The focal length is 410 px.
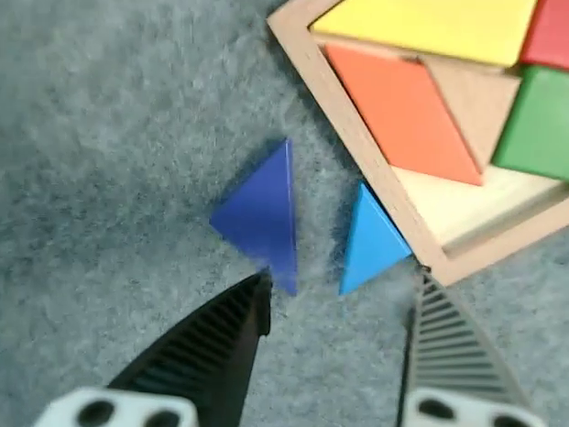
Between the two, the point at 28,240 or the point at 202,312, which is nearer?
the point at 202,312

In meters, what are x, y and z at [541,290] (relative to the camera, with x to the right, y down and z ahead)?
(0.104, 0.031, 0.168)

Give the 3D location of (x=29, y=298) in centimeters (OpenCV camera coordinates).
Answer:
(-12.0, 4.0, 19.6)

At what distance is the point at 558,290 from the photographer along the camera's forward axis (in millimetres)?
167

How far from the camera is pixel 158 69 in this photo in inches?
6.14

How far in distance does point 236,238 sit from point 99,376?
0.11 m

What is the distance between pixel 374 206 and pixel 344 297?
46 mm

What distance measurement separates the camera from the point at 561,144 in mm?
140

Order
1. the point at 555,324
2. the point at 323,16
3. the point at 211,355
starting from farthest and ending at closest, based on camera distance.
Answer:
the point at 555,324, the point at 323,16, the point at 211,355

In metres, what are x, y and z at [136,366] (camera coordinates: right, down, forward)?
(-0.030, 0.032, 0.085)

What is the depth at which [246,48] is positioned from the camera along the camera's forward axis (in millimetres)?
151

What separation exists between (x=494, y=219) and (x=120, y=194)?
0.492 feet

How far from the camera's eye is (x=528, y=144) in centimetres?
14.1

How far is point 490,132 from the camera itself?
14.6cm

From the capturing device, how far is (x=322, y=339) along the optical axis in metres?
0.19

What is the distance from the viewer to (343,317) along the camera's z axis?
18.2cm

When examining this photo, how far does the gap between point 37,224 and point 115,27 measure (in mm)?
92

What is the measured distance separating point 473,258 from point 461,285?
0.72 inches

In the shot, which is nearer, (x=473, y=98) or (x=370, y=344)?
(x=473, y=98)

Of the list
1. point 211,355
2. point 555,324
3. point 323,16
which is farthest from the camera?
point 555,324

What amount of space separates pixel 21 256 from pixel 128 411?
0.490ft

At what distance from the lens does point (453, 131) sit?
0.472 ft

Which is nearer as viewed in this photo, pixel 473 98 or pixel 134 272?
pixel 473 98
